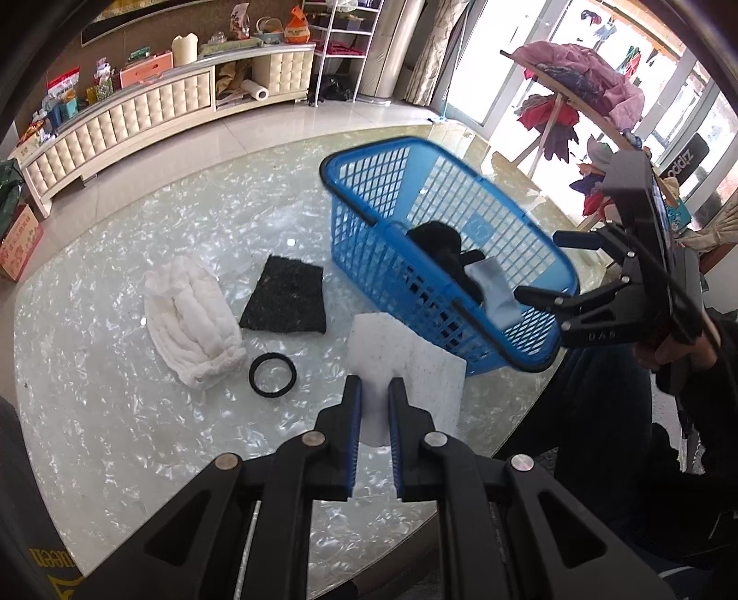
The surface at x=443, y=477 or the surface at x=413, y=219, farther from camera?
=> surface at x=413, y=219
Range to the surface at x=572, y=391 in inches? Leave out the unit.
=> 12.0
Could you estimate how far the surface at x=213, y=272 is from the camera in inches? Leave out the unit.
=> 11.4
